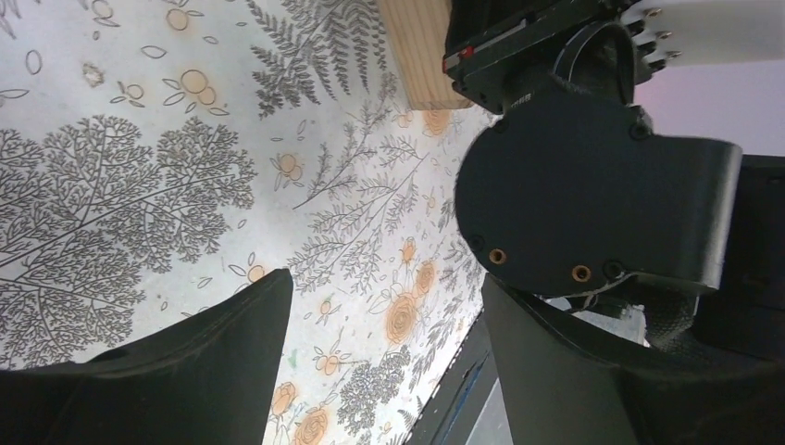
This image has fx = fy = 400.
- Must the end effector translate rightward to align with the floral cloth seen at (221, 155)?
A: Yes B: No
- B: No
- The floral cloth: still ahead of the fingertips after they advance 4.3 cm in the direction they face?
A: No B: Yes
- B: Yes
